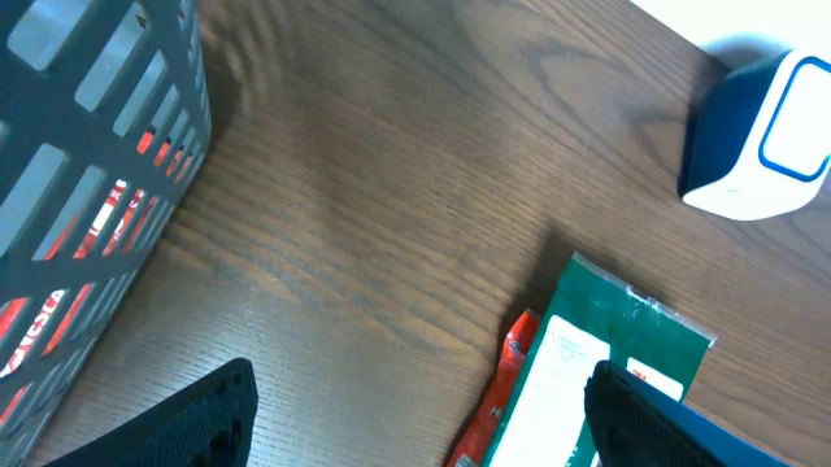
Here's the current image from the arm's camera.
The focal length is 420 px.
If the camera panned left, would the package @ <604, 323>'s distance from the centre of the view grow? yes
Suppose the image is cut down the middle and the two halves trade places. Would the package @ <604, 323> then sit in the right-hand half? no
